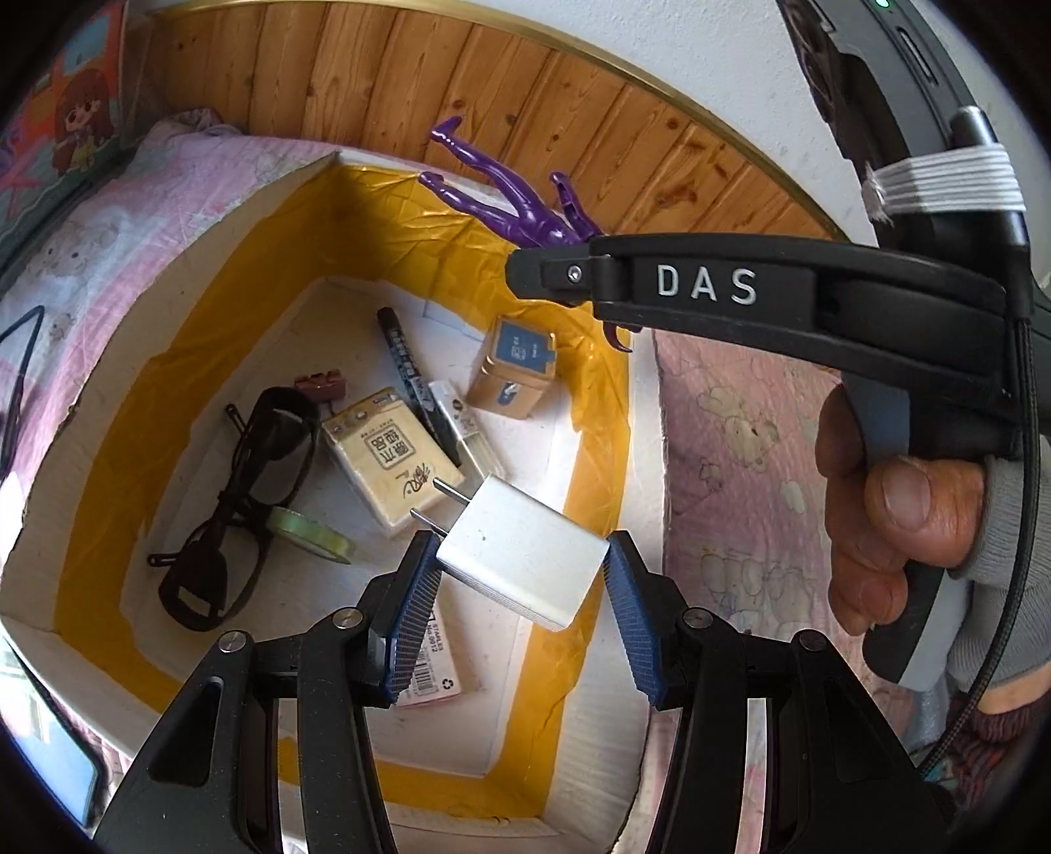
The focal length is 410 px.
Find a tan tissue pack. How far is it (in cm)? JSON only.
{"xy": [388, 454], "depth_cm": 21.6}
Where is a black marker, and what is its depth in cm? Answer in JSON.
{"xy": [408, 368], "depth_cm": 26.3}
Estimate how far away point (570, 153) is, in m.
0.403
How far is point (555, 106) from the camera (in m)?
0.350
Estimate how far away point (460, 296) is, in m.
0.284
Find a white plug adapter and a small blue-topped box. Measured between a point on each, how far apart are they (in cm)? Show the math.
White plug adapter: at (526, 559), depth ≈ 10.7 cm
Small blue-topped box: at (516, 368), depth ≈ 25.2 cm
Gap in the image plane ≈ 7.5 cm
Depth gap = 25.2 − 10.7 = 14.5 cm
Straight-line distance = √(gap in the image plane² + depth gap²) = √(7.5² + 14.5²) = 16.3 cm
